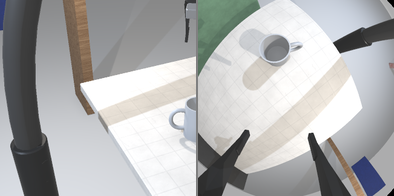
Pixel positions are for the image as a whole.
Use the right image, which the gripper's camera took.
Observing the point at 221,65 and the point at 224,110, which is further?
the point at 224,110

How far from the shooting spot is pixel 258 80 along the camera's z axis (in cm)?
25.2

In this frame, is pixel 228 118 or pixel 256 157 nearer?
pixel 228 118

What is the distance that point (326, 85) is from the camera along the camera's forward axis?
0.943 feet

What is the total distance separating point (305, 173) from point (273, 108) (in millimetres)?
2103

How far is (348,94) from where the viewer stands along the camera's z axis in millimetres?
310

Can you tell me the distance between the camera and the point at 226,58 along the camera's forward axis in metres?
0.212

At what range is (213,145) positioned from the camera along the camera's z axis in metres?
0.292

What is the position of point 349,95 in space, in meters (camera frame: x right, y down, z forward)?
(0.218, -0.009, 0.313)

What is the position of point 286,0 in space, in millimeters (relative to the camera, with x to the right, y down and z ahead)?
(-17, -359, 183)

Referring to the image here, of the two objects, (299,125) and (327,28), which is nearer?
(299,125)

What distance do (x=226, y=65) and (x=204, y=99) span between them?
0.194 metres

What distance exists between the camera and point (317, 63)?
0.265 meters

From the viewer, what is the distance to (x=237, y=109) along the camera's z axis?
265 mm

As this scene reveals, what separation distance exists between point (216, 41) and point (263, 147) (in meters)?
0.786

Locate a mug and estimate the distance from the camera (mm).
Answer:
[277, 49], 232 mm

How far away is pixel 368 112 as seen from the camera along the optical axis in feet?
4.132

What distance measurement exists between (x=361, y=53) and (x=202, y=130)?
185.4 centimetres
